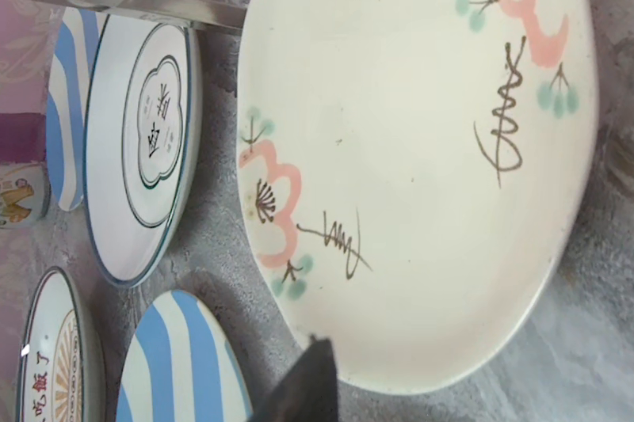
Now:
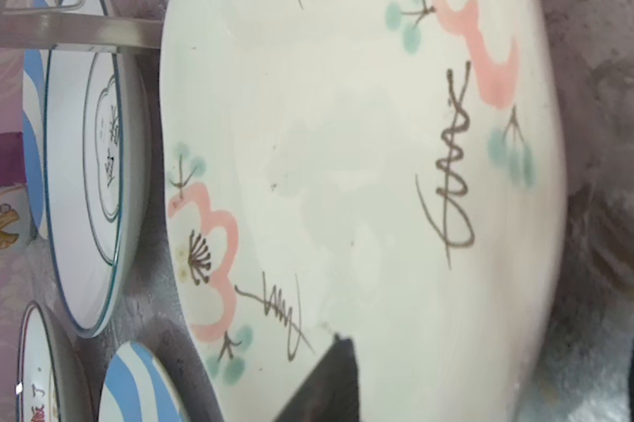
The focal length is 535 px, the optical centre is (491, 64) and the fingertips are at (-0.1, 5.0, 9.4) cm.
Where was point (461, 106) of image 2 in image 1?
[515, 68]
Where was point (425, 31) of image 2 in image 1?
[489, 15]
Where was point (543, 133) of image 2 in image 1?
[584, 76]
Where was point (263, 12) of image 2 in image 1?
[342, 0]
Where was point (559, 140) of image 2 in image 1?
[595, 79]
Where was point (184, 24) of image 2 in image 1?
[265, 9]
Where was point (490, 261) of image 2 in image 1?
[534, 179]
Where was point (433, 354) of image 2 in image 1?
[477, 256]
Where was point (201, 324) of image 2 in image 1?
[266, 254]
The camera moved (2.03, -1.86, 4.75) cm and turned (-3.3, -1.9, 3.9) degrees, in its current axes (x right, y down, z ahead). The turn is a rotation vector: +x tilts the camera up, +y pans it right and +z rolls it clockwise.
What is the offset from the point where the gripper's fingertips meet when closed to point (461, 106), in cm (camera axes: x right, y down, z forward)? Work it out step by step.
Same point in image 1: (515, 68)
Lens distortion: small
With the camera's turn undone = (515, 68) rotated by (3.3, 1.9, -3.9) degrees = (532, 35)
Parallax in x = 532 - 461 = 71 px
Pixels from centre = 532 - 491 = 41 px
Depth = (focal length · move right - pixels from centre · move ahead) / parallax = (535 · 2.03 - 41 · 4.75) / 71 = (1086.05 - 194.75) / 71 = 891.3 / 71 = 12.6 cm
Right of the camera = (x - centre x) · depth / focal length = (461 - 491) · 12.6 / 535 = -0.7 cm
Down from the camera = (y - centre y) · depth / focal length = (106 - 64) · 12.6 / 535 = 1.0 cm
Offset = (right, down, depth) - fingertips = (-0.7, 1.0, 12.6) - (-0.1, 5.0, 9.4) = (-0.6, -4.0, 3.2) cm
Would the fingertips close on that exact spot? no
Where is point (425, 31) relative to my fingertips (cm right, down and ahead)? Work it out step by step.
Same point in image 1: (489, 15)
Lens distortion: small
With the camera's turn undone = (489, 15) rotated by (3.3, 1.9, -3.9) degrees = (502, -17)
Parallax in x = 502 - 425 = 77 px
Pixels from centre = 502 - 491 = 11 px
Depth = (focal length · move right - pixels from centre · move ahead) / parallax = (535 · 2.03 - 11 · 4.75) / 77 = (1086.05 - 52.25) / 77 = 1033.8 / 77 = 13.4 cm
Right of the camera = (x - centre x) · depth / focal length = (425 - 491) · 13.4 / 535 = -1.7 cm
Down from the camera = (y - centre y) · depth / focal length = (31 - 64) · 13.4 / 535 = -0.8 cm
Offset = (right, down, depth) - fingertips = (-1.7, -0.8, 13.4) - (-0.1, 5.0, 9.4) = (-1.6, -5.8, 4.0) cm
Would the fingertips close on that exact spot? no
